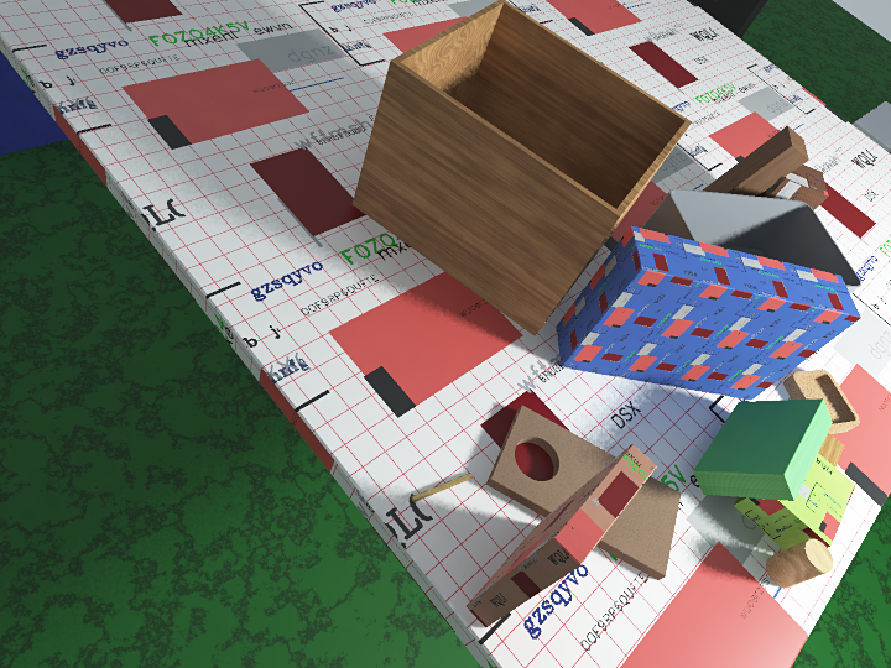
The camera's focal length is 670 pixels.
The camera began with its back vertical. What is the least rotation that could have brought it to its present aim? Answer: 50 deg
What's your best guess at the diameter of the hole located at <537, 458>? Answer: 0.045 meters
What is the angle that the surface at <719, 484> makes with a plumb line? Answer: 0 deg
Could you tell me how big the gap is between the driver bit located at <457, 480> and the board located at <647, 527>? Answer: 0.014 meters
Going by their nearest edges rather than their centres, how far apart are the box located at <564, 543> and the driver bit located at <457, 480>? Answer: 0.069 meters
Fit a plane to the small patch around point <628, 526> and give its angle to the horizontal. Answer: 0 deg
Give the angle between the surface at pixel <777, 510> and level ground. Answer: 89 deg
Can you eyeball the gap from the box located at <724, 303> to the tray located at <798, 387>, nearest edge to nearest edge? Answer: 0.057 meters
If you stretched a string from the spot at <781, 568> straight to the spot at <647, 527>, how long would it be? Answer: 0.136 meters
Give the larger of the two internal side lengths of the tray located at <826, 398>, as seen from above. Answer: 0.065 meters
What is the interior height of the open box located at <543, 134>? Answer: 0.180 meters
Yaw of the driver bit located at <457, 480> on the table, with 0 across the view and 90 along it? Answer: 28 deg
